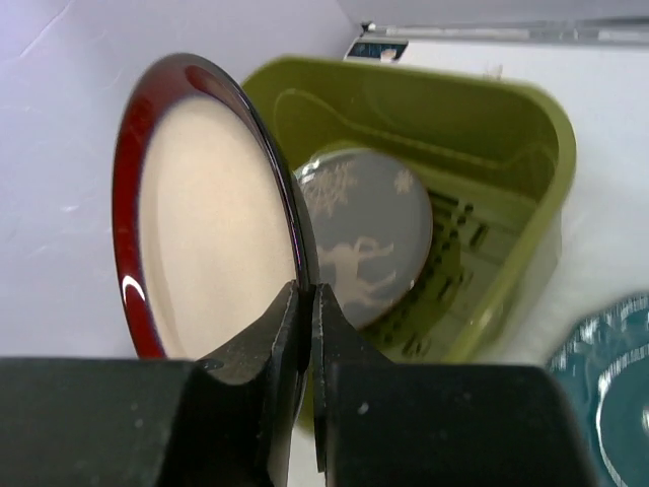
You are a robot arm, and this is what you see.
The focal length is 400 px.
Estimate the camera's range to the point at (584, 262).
35.2 cm.
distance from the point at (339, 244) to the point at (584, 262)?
23.3 cm.
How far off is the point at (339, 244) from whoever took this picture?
43.5 cm.
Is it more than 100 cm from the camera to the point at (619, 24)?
No.
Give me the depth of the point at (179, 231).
22.6 cm.
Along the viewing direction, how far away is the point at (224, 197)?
18.7 cm.
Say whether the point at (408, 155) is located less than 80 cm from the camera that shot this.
Yes.
